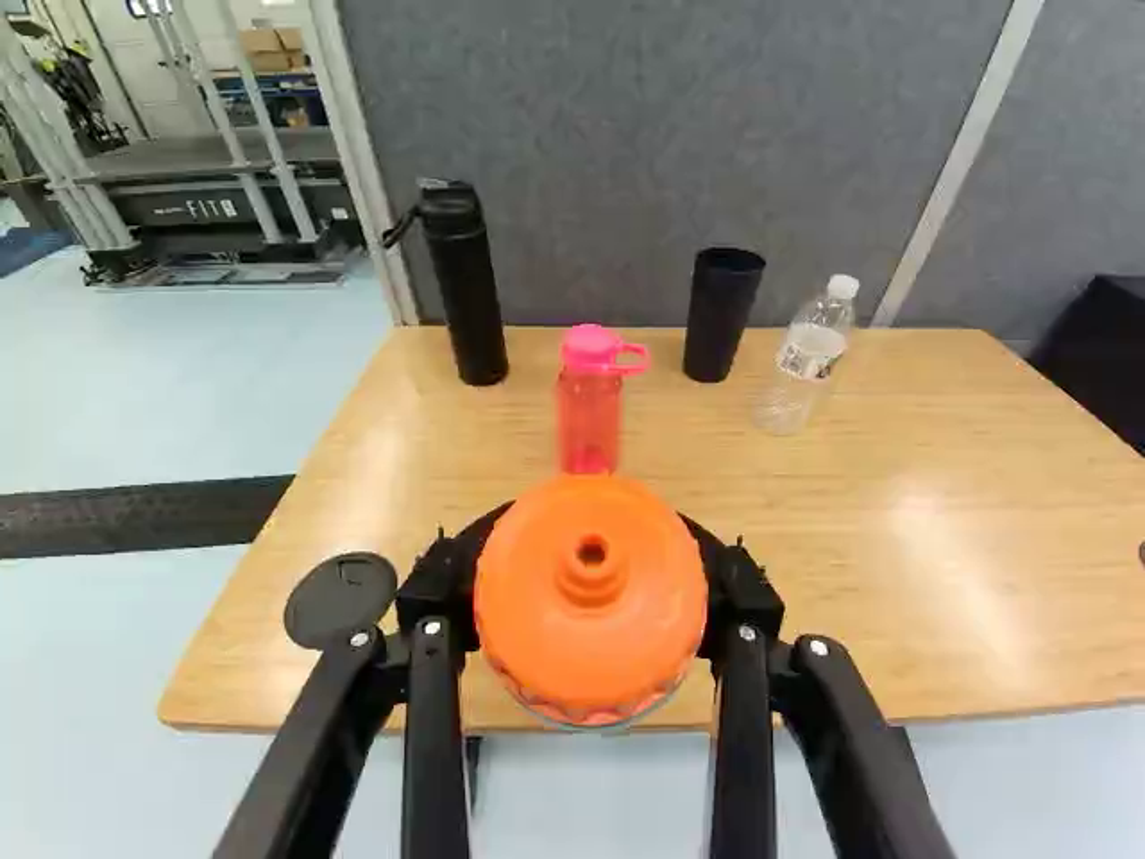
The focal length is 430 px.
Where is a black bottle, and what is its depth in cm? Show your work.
Location: (469, 296)
Edge pixels: (423, 179), (464, 382)
Span in pixels = √((464 - 423)² + (382 - 179)²) = 207 px
Physical span ≈ 25.4 cm
Distance = focal length · physical span / span in pixels = 430 · 25.4 / 207 = 52.8 cm
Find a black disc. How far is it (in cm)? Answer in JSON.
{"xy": [342, 600], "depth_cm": 38.3}
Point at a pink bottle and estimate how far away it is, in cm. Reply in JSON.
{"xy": [589, 421], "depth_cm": 42.8}
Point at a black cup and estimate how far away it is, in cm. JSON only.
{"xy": [725, 314], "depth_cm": 56.0}
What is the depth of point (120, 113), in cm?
452.5
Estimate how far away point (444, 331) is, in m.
0.741
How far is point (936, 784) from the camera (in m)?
0.827
